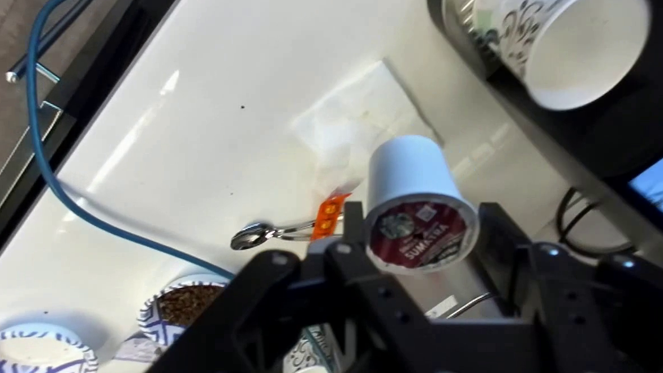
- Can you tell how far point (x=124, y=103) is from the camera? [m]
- 0.398m or so.
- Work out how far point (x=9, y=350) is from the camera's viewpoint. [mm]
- Estimated at 579mm.
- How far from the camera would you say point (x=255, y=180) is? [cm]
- I'd estimate 48.1cm.
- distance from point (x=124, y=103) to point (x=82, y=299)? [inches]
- Best guess: 11.6in.
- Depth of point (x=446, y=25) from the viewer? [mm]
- 380mm.
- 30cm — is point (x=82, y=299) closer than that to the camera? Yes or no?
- No.
